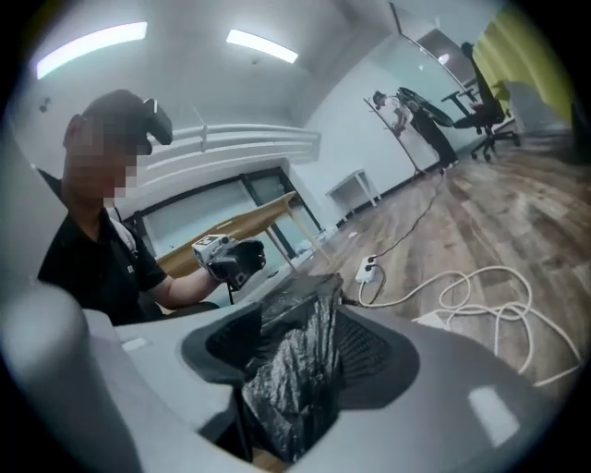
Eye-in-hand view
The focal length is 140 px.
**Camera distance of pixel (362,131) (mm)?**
I'd estimate 2238 millimeters.

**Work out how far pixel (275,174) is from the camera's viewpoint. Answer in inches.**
It's about 111.9 inches away.

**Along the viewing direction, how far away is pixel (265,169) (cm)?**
Maybe 266.0 centimeters.

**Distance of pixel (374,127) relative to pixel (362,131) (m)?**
Approximately 0.261 meters.

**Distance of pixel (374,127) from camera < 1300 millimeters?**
No

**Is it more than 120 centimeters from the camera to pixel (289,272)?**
Yes

